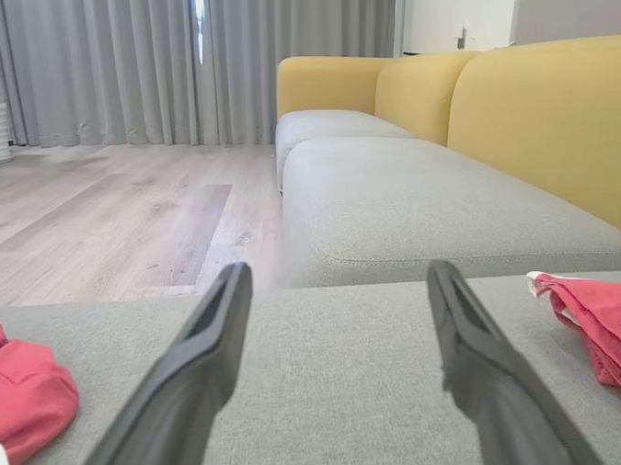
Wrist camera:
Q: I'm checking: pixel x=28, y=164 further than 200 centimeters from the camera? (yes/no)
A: Yes.
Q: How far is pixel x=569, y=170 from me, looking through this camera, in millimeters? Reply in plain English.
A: Pixel x=569, y=170 sits 939 millimeters from the camera.
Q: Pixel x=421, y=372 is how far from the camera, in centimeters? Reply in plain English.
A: Seen from the camera, pixel x=421, y=372 lies at a depth of 30.6 centimeters.
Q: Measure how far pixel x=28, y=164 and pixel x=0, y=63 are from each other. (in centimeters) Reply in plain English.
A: distance from pixel x=28, y=164 to pixel x=0, y=63 is roughly 106.4 centimeters
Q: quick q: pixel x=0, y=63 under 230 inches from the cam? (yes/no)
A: Yes.
